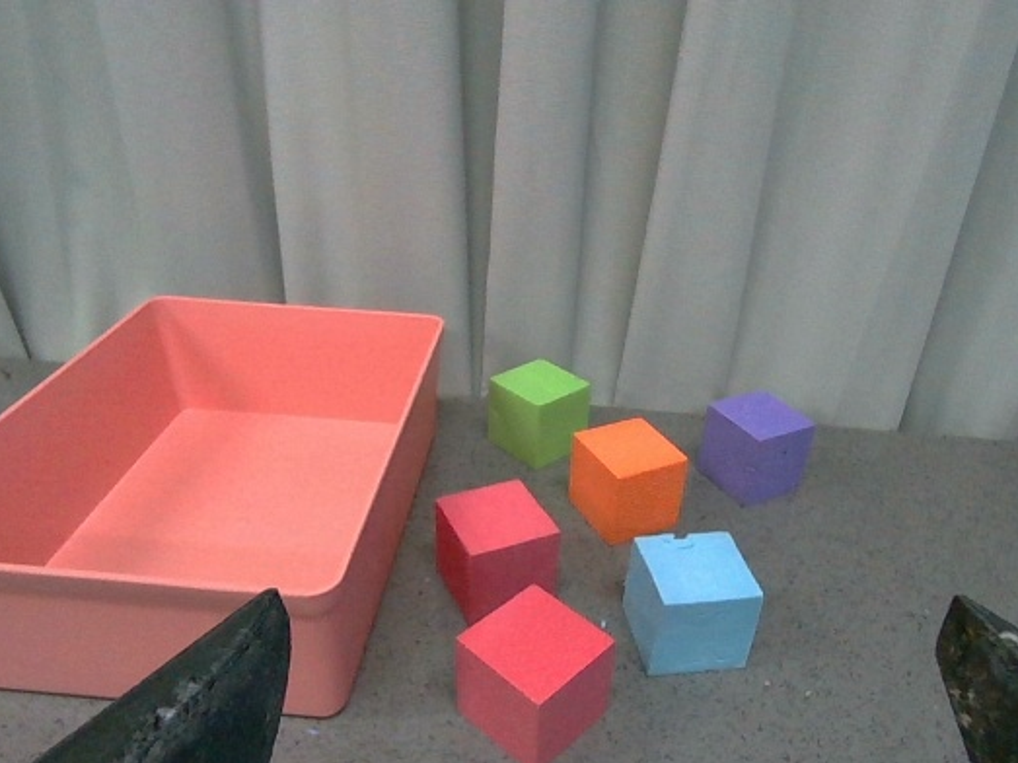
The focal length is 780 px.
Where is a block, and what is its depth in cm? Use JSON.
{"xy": [534, 666], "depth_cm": 38.6}
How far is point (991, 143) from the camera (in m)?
0.607
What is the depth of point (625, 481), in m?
0.529
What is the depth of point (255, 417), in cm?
68.3
